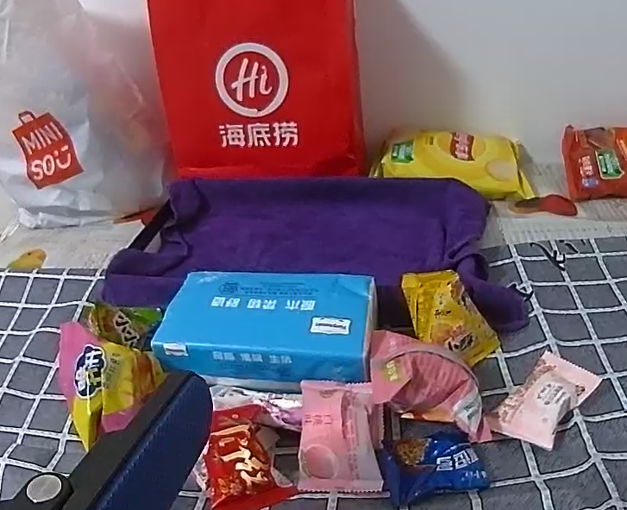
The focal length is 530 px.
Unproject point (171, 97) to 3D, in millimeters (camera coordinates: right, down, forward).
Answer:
(-170, -176, 583)

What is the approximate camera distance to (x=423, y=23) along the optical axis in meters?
0.590

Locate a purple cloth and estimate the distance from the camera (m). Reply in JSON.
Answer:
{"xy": [323, 224], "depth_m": 0.574}

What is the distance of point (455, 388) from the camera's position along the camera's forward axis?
0.317 metres

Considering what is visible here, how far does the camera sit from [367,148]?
691 mm

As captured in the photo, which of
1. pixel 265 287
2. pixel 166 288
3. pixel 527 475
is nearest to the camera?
pixel 527 475

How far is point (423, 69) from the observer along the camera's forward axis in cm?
62.3

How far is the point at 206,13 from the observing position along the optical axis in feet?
1.700

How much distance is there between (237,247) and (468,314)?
0.896 ft

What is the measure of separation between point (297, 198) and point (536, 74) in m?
0.336

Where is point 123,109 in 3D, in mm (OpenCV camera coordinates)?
(-237, -169, 601)

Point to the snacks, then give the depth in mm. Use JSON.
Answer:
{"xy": [340, 413], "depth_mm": 313}

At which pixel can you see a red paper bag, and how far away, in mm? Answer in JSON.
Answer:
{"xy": [259, 67], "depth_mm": 545}

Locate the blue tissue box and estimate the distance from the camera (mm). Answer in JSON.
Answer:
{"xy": [267, 327], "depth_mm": 361}

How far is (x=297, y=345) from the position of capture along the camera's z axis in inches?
13.65

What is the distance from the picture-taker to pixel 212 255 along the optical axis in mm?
546

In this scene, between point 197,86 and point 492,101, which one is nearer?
point 197,86

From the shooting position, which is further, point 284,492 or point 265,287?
point 265,287

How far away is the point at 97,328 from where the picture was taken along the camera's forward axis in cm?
39.2

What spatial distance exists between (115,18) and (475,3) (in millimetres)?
469

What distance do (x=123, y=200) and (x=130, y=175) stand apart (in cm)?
3.4
